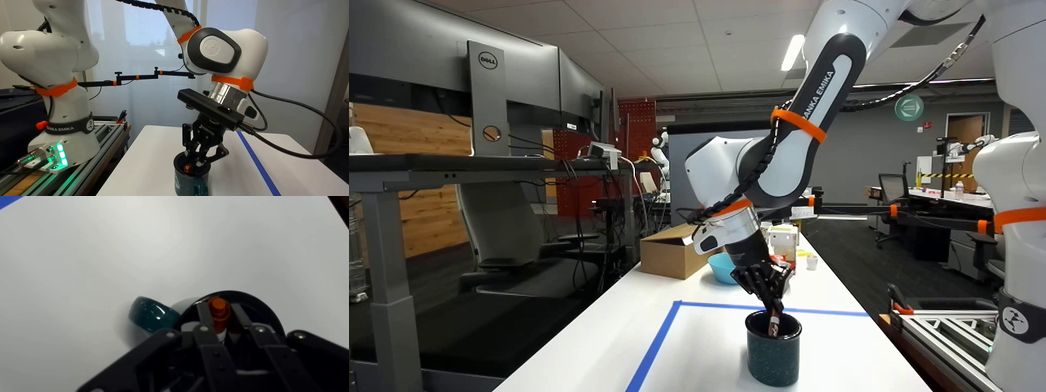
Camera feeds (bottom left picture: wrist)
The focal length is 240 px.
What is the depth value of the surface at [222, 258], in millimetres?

272 mm

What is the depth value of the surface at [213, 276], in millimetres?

269 mm

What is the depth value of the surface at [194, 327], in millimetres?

133 mm

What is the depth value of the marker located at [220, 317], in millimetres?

155 mm

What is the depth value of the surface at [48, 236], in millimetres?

236 mm

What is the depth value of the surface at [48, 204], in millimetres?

237 mm

